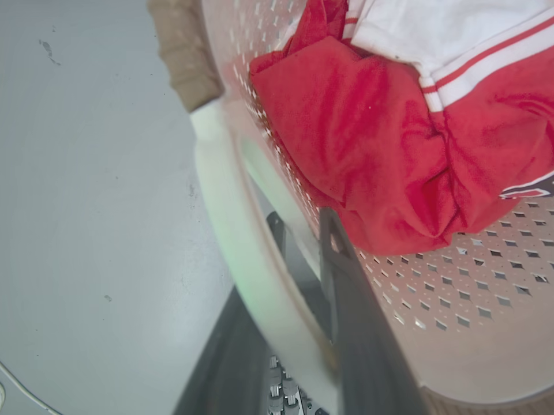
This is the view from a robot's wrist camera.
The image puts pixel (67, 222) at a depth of 48.8 centimeters.
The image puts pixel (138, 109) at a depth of 45.9 centimeters.
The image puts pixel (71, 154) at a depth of 46.7 centimeters.
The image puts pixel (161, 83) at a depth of 45.2 centimeters.
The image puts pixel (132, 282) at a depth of 51.1 centimeters.
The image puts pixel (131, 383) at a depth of 55.0 centimeters.
